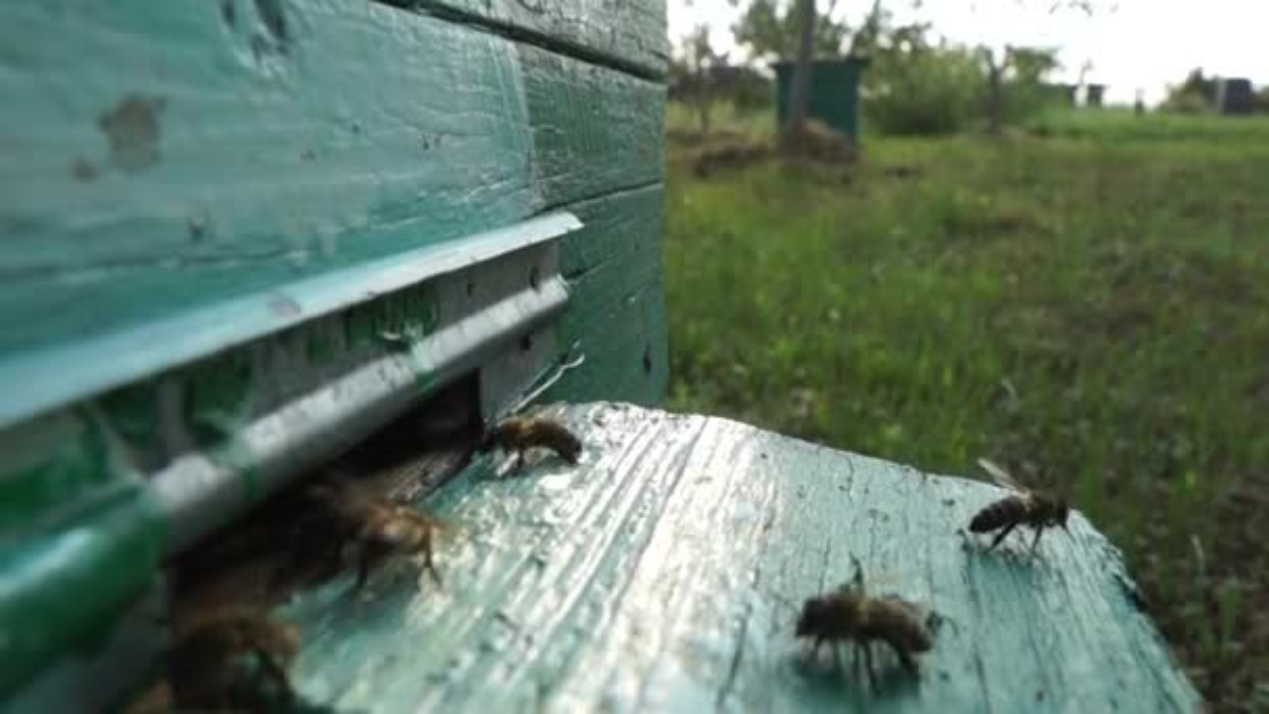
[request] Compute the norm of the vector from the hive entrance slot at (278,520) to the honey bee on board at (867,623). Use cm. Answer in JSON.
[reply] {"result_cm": 6.3}
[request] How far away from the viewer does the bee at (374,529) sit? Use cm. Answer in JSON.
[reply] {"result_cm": 16.5}
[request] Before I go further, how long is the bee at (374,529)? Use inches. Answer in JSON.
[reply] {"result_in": 0.5}
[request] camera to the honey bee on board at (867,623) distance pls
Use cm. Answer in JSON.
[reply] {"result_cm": 16.3}
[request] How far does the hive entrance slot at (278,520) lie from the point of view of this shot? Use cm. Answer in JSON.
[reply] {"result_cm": 17.6}
